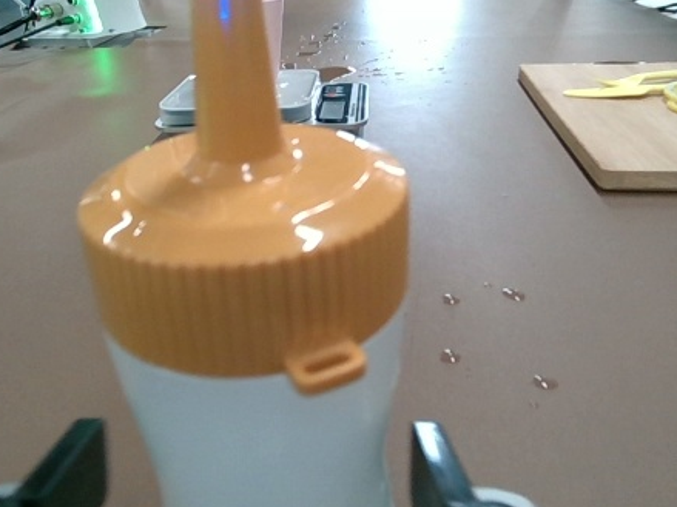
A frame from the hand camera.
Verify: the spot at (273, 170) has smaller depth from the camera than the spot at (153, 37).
yep

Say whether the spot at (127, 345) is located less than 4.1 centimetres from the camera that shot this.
nope

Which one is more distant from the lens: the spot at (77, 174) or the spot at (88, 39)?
spot at (88, 39)

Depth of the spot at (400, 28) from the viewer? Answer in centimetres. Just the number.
103

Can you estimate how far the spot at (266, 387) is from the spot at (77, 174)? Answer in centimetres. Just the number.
48

